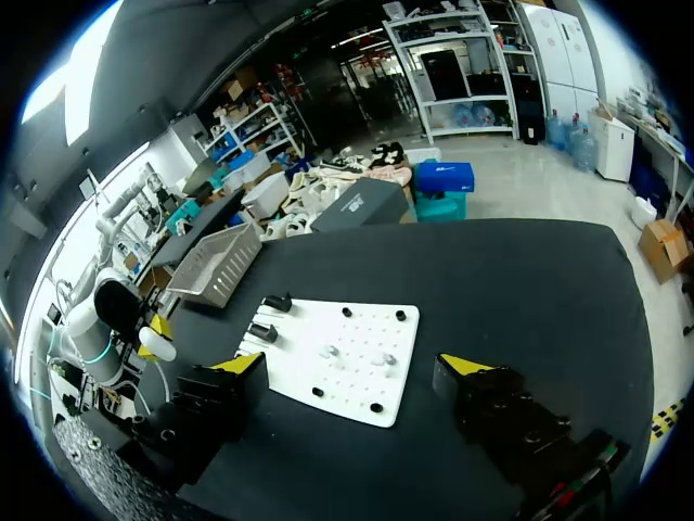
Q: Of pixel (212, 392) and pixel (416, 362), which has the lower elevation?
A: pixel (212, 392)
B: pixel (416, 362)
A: B
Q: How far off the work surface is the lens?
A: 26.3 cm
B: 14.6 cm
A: A
